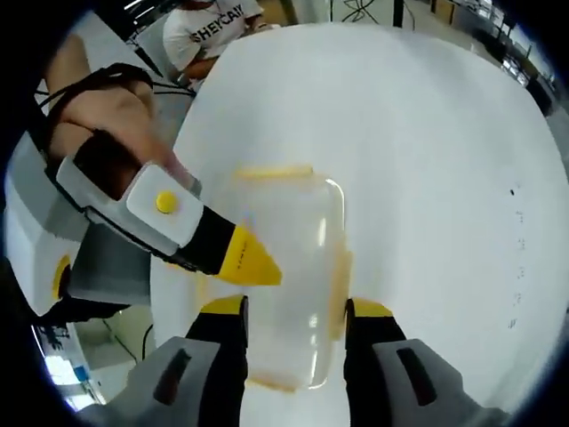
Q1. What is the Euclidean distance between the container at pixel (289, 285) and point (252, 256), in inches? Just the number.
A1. 5

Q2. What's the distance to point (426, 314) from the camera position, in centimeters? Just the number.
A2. 15

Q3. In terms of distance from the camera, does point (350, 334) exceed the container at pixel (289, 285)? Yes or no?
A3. No.

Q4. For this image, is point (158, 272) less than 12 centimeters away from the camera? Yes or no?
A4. No.

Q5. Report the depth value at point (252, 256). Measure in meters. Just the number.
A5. 0.09

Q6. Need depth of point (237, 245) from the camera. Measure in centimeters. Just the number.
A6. 9

